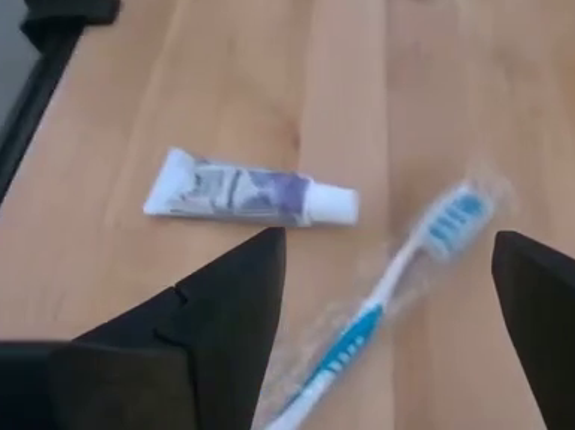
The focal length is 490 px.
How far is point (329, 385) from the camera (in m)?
0.19
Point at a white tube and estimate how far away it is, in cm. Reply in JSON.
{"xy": [203, 188], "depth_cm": 22.4}
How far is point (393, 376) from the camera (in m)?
0.19
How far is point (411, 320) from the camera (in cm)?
19.9
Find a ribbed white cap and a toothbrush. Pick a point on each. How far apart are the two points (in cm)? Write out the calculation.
Ribbed white cap: pixel (330, 206), depth ~ 21.0 cm
Toothbrush: pixel (459, 214), depth ~ 21.3 cm
Difference in the image plane ~ 5.6 cm
Depth difference = 21.3 - 21.0 = 0.3 cm
Straight-line distance = sqrt(difference in the image plane**2 + depth difference**2) = sqrt(5.6**2 + 0.3**2) = 5.6 cm
